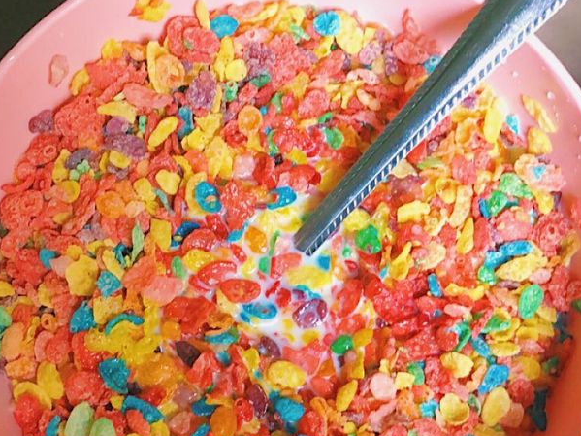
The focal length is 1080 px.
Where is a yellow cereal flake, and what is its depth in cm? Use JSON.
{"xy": [521, 267], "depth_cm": 27.5}
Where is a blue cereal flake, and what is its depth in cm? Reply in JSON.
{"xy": [507, 252], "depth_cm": 27.7}
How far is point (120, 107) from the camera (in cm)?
27.9
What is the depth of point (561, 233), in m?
0.277
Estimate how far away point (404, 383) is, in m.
0.269
